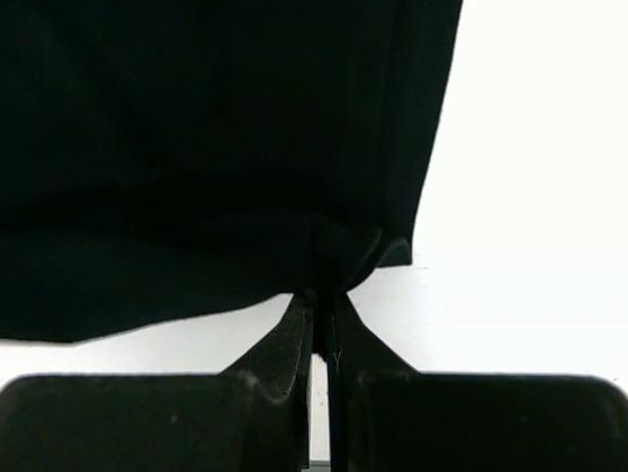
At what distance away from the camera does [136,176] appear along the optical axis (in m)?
0.230

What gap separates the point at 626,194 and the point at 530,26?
100mm

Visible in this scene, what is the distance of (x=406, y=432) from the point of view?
0.108 feet

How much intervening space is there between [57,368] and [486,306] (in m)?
0.297

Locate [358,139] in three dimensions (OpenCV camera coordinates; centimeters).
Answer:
(2.1, -4.7, 21.5)

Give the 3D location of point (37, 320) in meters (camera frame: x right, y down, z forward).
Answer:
(-0.147, 0.045, 0.240)

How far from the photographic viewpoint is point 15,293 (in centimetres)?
23.3

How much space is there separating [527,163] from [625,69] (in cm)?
5.7

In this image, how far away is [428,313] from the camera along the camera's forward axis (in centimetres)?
26.9

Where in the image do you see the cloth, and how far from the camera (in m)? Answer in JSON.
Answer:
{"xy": [184, 122], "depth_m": 0.216}

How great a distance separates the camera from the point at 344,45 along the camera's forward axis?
0.193m

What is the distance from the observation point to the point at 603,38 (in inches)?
7.46

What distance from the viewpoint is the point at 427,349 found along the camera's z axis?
28.3cm

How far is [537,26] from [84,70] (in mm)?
203

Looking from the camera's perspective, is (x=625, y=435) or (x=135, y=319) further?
(x=135, y=319)

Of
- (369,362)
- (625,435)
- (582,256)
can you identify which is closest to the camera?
(625,435)

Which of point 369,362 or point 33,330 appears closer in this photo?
point 369,362

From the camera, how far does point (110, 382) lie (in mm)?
36
